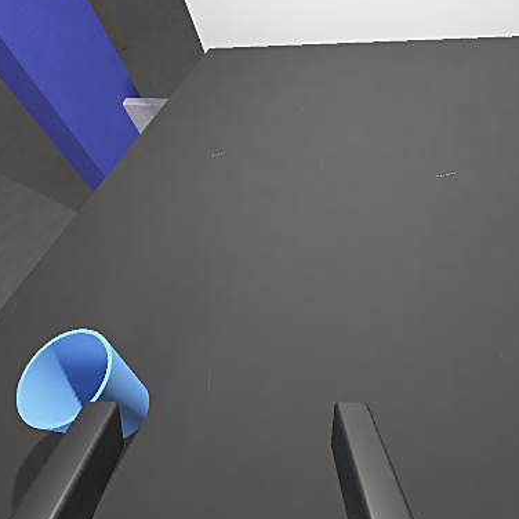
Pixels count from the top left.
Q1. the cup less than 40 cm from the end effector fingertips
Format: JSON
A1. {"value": true}

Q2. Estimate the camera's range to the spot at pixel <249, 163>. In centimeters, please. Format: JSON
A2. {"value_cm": 50.7}

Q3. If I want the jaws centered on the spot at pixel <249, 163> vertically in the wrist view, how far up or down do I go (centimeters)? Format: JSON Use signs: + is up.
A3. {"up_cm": 6.1}

